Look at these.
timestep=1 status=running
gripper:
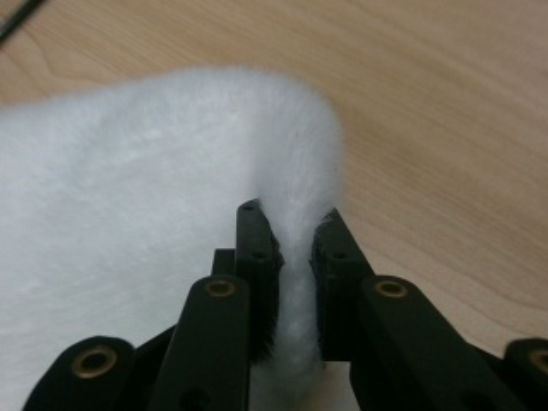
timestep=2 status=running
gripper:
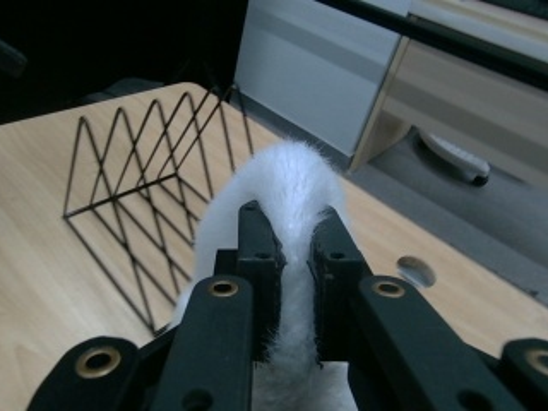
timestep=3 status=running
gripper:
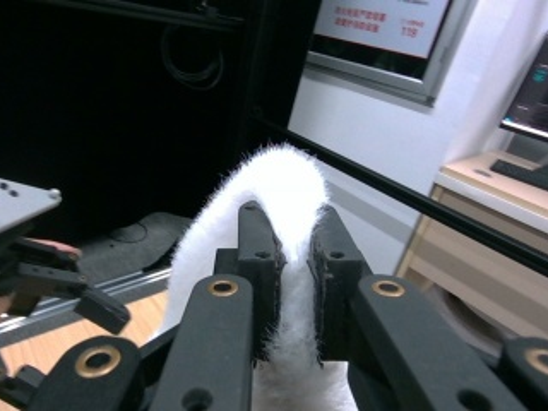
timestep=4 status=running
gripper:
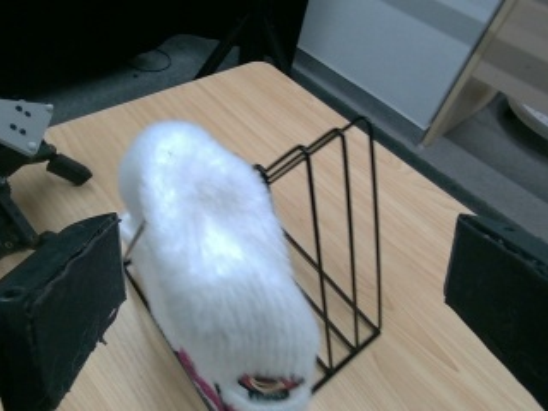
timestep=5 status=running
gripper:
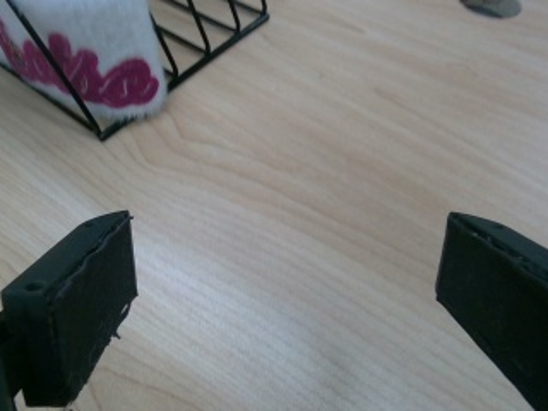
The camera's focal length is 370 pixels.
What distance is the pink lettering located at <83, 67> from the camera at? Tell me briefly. 18.3 centimeters, roughly.
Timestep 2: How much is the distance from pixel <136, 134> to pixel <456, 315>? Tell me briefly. roughly 50.4 centimeters
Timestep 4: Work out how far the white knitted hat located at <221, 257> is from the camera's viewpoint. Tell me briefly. Approximately 15.0 centimeters.
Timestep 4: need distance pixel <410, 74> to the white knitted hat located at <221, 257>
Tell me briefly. I get 147.8 centimeters.
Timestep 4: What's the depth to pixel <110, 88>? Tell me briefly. The camera is 151.6 centimeters from pixel <110, 88>.
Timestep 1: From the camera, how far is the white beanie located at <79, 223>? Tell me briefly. The depth is 14.1 centimeters.
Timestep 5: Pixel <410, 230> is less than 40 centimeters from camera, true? yes
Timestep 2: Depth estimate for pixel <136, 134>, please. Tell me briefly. The depth is 57.2 centimeters.
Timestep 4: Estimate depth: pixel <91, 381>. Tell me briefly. 27.6 centimeters, roughly.
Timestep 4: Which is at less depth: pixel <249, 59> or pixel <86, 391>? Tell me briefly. Should be pixel <86, 391>.
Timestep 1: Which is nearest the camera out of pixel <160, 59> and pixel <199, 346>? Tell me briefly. It looks like pixel <199, 346> is nearer.
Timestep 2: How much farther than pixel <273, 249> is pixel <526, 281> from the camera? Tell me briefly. By about 131.3 centimeters.
